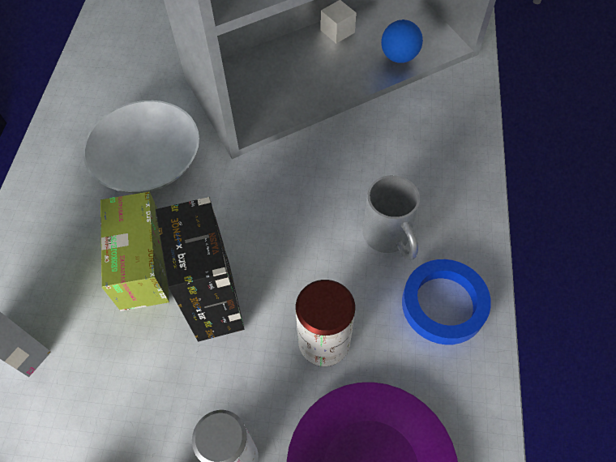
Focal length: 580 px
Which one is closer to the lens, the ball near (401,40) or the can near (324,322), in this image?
can
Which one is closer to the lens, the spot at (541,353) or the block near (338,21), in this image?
block near (338,21)
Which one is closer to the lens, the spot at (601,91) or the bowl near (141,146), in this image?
bowl near (141,146)
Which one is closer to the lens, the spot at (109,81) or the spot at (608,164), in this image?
spot at (109,81)
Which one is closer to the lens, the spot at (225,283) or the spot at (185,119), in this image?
spot at (225,283)
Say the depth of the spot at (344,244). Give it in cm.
80.8
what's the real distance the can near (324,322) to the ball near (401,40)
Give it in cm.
50.5
